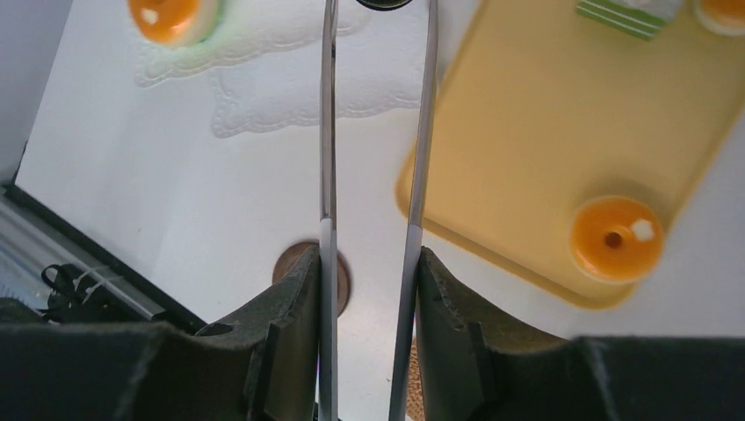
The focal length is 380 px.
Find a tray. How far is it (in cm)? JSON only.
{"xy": [585, 113], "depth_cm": 32.0}
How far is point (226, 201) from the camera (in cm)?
43.1
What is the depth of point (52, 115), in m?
0.509
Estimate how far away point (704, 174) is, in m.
0.297
